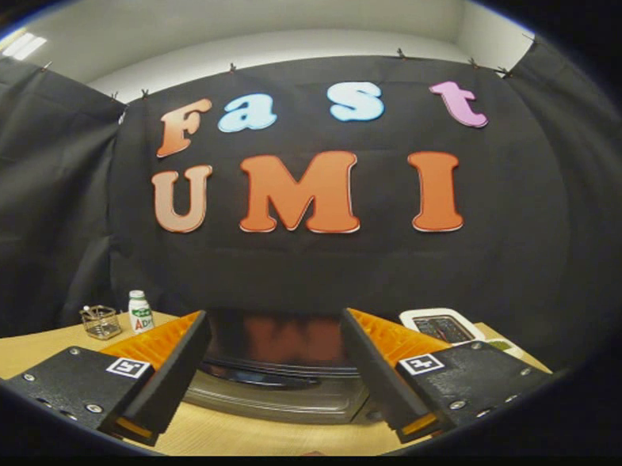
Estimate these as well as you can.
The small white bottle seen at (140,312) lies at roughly 594 mm from the camera.
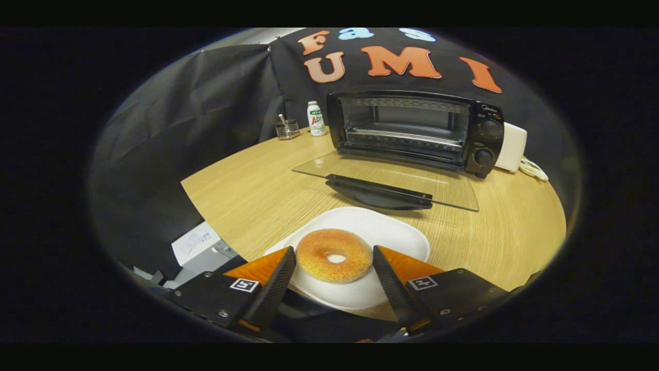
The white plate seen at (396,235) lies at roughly 177 mm from the camera.
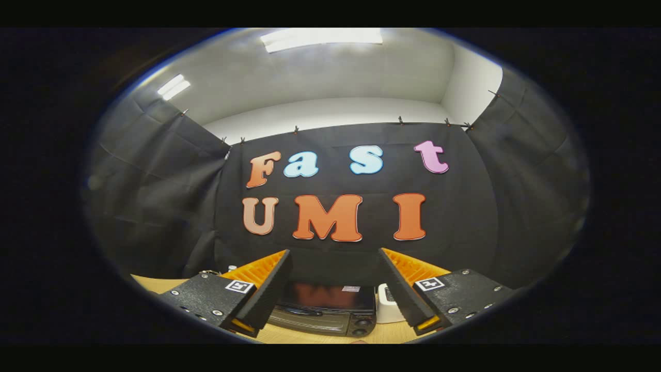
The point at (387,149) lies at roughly 1000 mm from the camera.
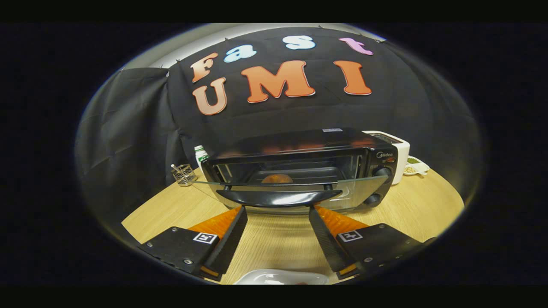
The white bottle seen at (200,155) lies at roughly 637 mm from the camera.
